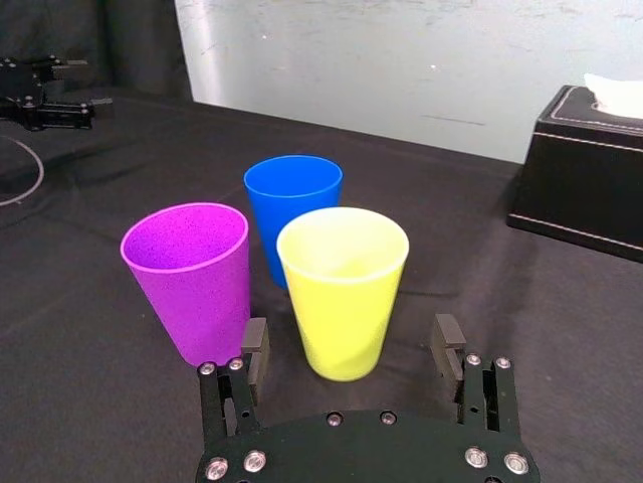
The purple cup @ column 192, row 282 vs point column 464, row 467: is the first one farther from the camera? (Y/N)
Y

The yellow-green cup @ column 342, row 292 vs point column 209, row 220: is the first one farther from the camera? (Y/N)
N

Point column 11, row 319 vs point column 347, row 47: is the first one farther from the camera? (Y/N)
N

